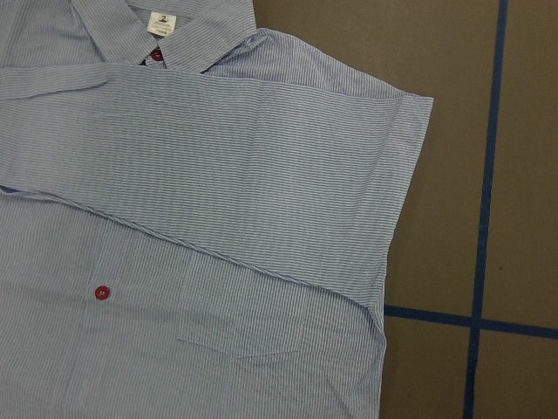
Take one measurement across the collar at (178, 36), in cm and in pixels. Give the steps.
Actual size ≈ 15.7 cm
Endpoints: (91, 36), (248, 36)
Apparent size = 248 − 91 = 157 px
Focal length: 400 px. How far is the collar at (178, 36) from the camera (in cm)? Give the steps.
Depth = focal length × actual size / apparent size = 400 × 15.7 / 157 = 40.0 cm
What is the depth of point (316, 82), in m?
0.417
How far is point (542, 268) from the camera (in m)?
0.409
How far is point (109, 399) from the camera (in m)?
0.359
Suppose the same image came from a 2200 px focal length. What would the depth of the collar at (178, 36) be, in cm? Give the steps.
Depth = focal length × actual size / apparent size = 2200 × 15.7 / 157 = 220.0 cm
